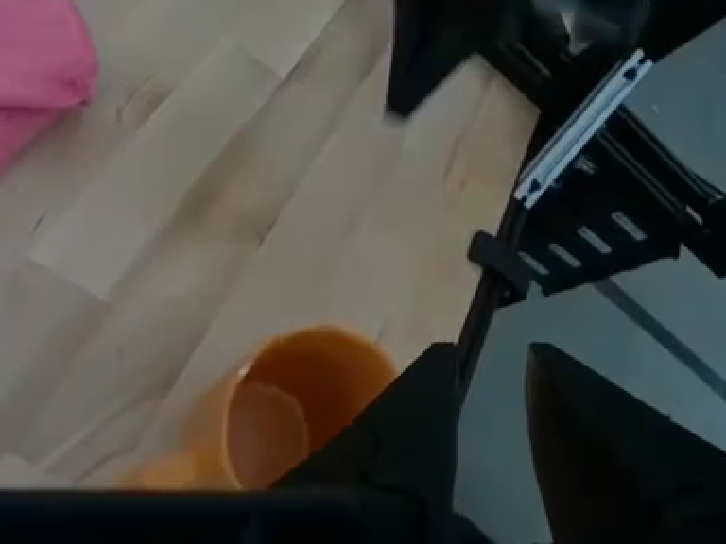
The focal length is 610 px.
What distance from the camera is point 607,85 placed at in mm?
478

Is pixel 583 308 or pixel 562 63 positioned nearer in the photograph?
pixel 562 63

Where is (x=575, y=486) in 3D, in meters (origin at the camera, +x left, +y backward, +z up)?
(-0.027, -0.075, -0.027)

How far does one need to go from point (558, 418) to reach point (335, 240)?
13.14 inches

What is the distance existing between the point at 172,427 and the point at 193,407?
14mm

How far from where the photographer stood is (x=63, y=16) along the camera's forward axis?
322 millimetres

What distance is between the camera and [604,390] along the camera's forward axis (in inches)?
3.16

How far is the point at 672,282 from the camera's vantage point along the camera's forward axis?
201.8 cm

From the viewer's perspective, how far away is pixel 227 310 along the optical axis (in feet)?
1.192

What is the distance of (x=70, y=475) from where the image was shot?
0.998 ft

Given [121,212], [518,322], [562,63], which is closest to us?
[121,212]

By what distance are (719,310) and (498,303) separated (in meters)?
2.071

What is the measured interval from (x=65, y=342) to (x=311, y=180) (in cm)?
17.4

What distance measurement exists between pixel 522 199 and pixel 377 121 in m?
0.144

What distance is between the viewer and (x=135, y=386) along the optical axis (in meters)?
0.329

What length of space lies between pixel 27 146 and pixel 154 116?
0.068 metres

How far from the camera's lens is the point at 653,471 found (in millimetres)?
59

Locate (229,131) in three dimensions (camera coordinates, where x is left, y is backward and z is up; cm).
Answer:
(8.1, -39.2, 8.8)

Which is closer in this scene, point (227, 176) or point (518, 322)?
point (227, 176)

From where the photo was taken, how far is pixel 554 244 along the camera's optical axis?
2.232 ft

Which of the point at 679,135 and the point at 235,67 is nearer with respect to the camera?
the point at 235,67

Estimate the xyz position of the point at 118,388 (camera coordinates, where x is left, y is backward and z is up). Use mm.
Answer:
(122, -324, -59)

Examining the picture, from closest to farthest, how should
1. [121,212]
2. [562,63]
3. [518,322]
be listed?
[121,212], [562,63], [518,322]
